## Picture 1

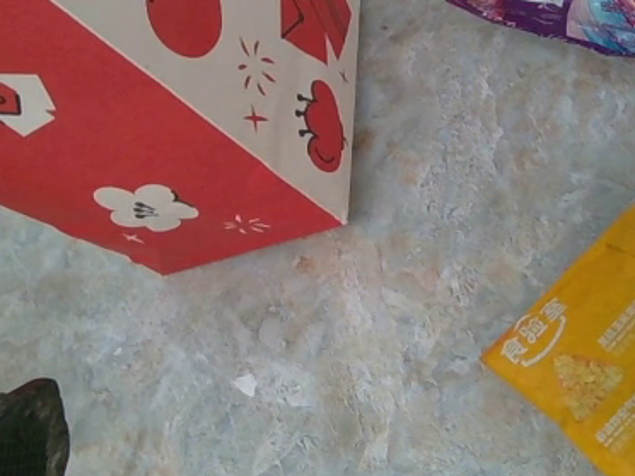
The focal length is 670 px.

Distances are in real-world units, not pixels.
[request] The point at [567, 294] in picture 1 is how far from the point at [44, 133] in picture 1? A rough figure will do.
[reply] 7 in
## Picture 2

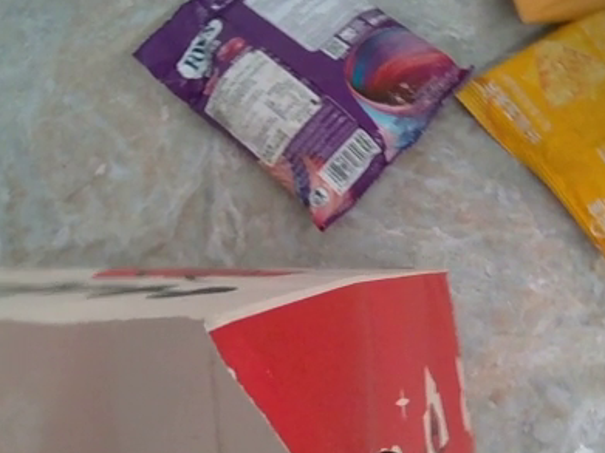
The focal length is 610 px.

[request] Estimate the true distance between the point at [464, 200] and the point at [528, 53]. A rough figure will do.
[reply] 4 in
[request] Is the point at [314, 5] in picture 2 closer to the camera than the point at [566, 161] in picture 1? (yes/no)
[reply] no
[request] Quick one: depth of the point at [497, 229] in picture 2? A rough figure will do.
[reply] 14 in
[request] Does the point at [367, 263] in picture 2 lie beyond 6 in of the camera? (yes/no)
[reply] yes
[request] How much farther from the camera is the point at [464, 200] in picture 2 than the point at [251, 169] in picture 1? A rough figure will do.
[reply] 5 in
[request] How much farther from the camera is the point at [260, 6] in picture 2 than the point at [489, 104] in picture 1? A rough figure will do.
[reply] 4 in
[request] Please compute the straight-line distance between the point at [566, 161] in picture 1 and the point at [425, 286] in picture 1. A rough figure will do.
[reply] 3 in
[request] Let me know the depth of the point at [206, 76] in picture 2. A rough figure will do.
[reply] 15 in
